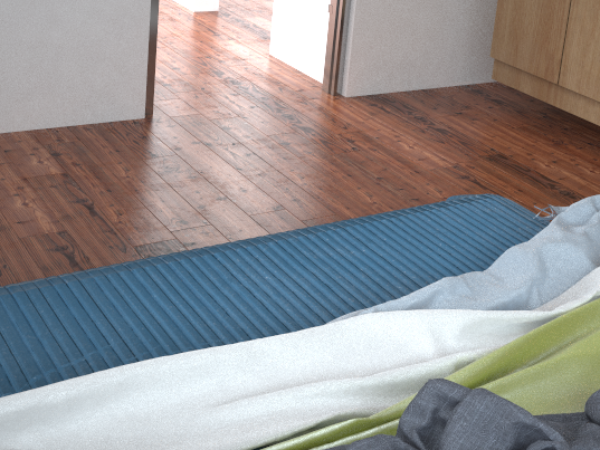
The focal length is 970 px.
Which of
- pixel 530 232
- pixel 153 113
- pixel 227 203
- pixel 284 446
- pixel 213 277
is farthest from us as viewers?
pixel 153 113

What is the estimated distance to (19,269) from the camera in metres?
2.73

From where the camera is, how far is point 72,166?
3389 mm

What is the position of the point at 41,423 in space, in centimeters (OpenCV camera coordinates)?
(-37, 28, 156)

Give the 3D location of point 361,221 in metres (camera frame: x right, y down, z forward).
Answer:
(0.15, -0.01, 2.44)

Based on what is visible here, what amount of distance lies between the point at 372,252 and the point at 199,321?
489 mm

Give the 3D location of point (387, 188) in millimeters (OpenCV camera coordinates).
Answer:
(304, -127, 3429)

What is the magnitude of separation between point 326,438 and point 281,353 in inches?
9.3

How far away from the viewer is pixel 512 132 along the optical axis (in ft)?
13.4

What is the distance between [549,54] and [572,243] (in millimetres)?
2015

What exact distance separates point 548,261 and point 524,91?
222cm

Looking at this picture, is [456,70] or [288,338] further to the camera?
[456,70]

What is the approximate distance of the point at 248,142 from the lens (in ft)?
12.2

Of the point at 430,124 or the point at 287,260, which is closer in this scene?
the point at 287,260

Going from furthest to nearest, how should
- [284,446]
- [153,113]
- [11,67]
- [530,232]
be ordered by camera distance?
[153,113] → [11,67] → [530,232] → [284,446]

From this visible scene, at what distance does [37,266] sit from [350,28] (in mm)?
1980

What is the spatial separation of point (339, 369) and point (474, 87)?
311cm

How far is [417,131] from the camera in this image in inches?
158

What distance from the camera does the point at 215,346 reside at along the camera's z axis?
1895 millimetres

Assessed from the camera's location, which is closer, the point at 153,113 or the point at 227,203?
the point at 227,203

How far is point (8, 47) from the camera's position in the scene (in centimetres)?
349

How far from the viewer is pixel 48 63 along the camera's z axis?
3593 mm

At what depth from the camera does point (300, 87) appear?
442cm
